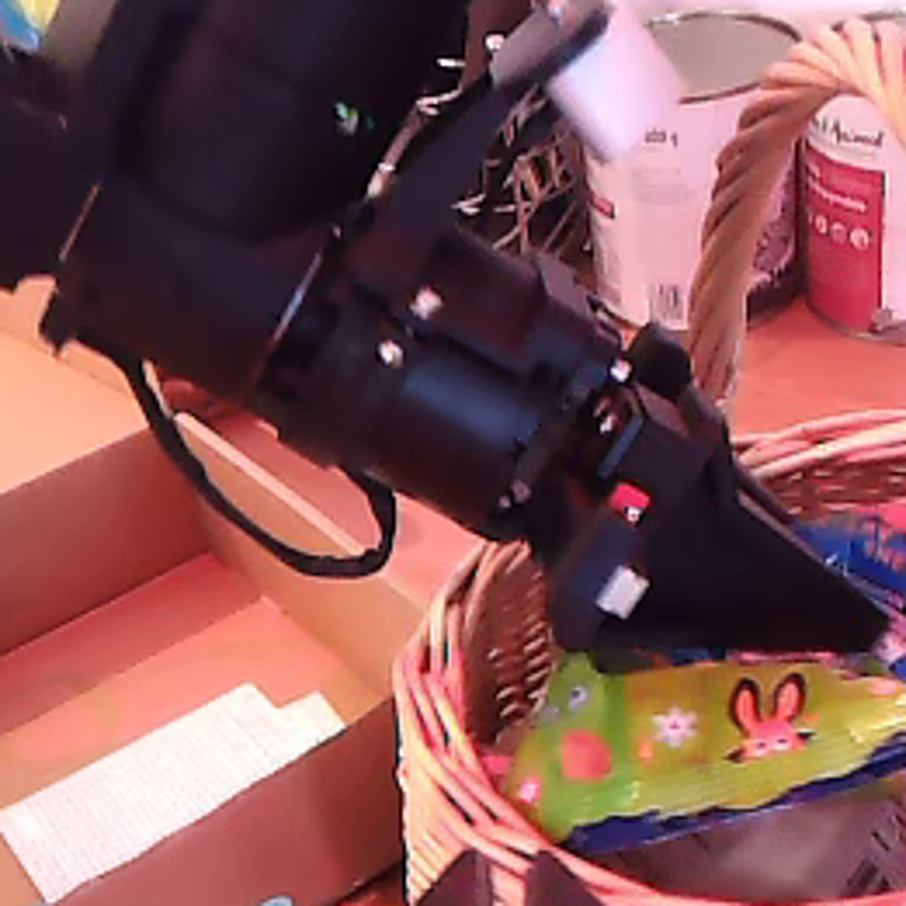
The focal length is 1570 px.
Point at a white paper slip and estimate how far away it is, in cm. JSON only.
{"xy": [164, 786], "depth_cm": 53.0}
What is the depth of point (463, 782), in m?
0.349
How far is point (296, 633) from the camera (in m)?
0.588
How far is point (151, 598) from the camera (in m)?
0.619
